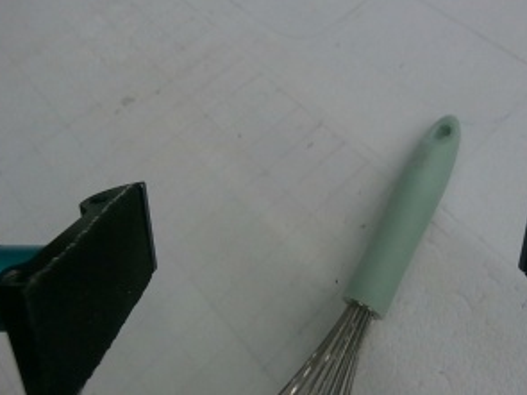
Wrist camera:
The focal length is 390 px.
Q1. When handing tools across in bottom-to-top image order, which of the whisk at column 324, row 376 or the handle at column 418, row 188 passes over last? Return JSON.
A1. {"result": "the handle"}

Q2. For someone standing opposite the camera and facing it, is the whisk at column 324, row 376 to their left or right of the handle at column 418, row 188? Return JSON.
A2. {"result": "right"}

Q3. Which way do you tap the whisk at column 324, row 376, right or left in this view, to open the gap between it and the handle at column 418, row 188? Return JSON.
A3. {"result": "left"}

